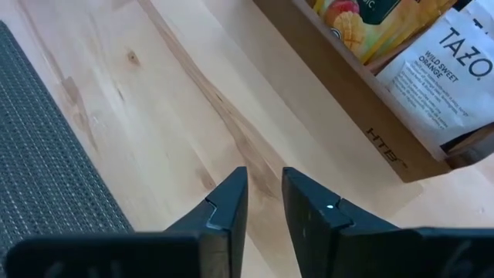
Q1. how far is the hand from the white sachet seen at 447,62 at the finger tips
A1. approximately 13.6 cm

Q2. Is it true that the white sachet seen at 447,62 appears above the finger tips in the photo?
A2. yes

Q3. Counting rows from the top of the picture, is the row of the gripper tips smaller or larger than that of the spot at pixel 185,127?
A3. larger

